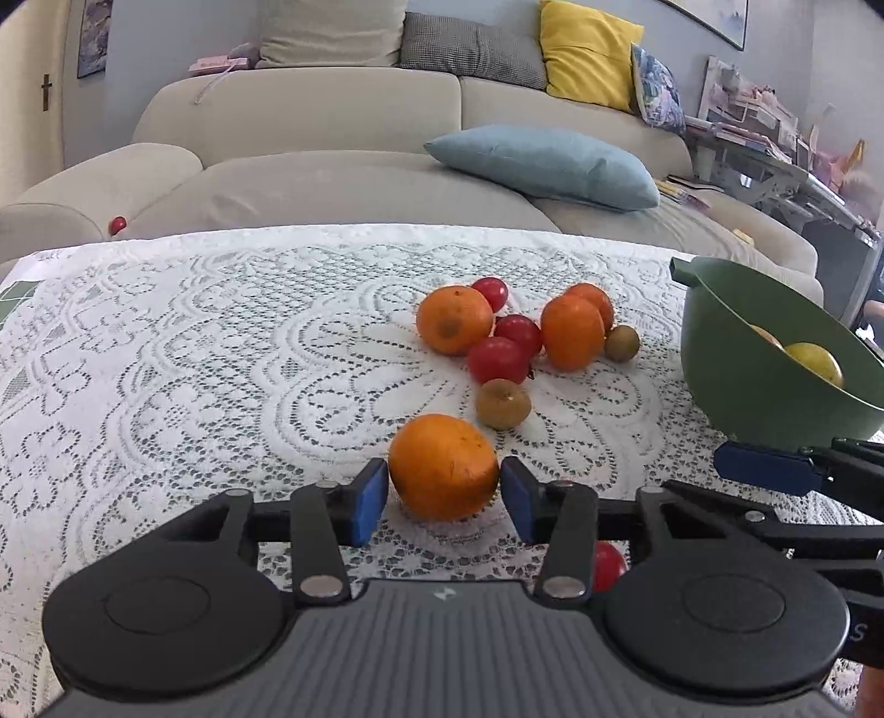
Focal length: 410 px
Where in the image can you see the green bowl? (746, 381)
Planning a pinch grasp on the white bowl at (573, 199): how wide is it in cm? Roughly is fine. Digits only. Not in the image.
will need to grip the small brown fruit at (503, 404), how wide is it
I need it in cm. Roughly is fine. Digits only. 3
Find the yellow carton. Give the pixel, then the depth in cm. Not in this picture.
